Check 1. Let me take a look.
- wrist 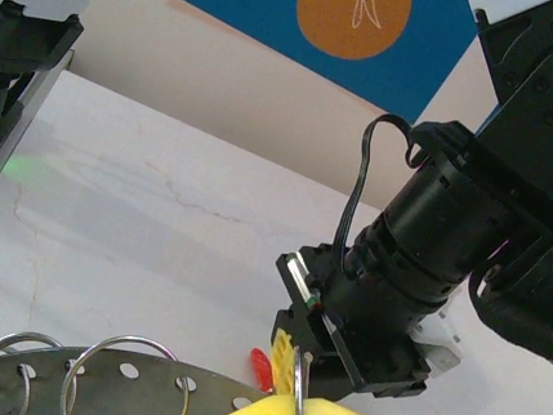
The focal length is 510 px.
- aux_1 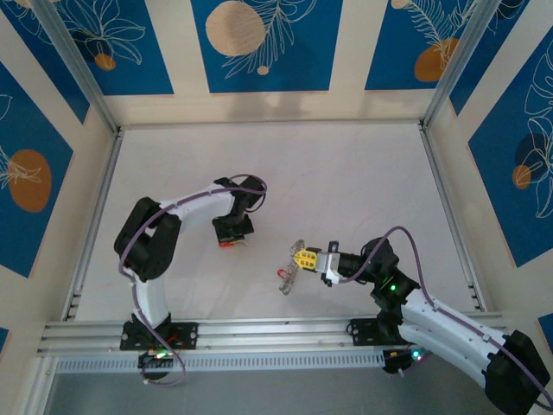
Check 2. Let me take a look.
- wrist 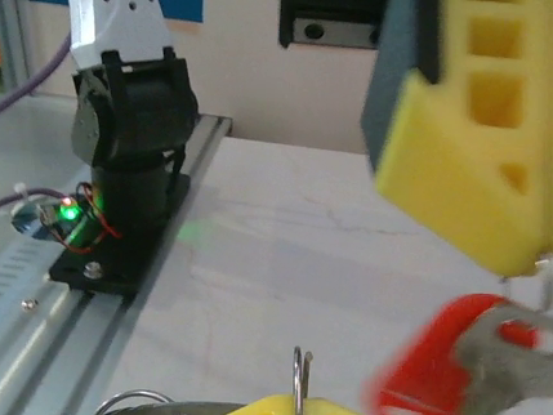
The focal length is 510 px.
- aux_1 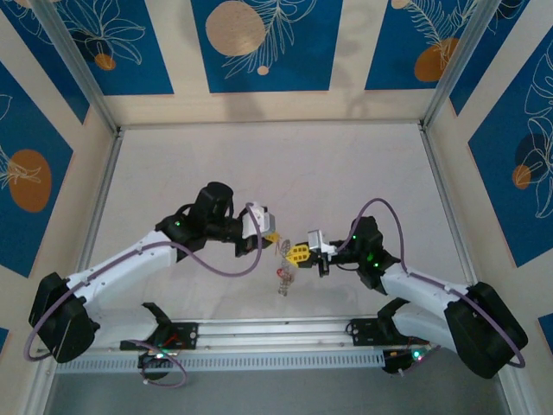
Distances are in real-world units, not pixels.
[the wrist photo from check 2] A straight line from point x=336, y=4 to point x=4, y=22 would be 0.680m long.
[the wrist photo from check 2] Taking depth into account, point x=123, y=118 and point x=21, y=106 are 0.420m apart.
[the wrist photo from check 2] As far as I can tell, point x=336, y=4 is 0.141m from the camera.
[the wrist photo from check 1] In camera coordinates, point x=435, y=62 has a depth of 0.759m.
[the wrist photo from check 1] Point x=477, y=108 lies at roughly 0.811m from the camera.
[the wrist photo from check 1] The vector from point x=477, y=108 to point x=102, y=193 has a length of 0.610m.
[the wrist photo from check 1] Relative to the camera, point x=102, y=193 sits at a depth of 0.460m.
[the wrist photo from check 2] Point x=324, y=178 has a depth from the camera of 0.600m.
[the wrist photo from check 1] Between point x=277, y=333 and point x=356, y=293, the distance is 0.076m.
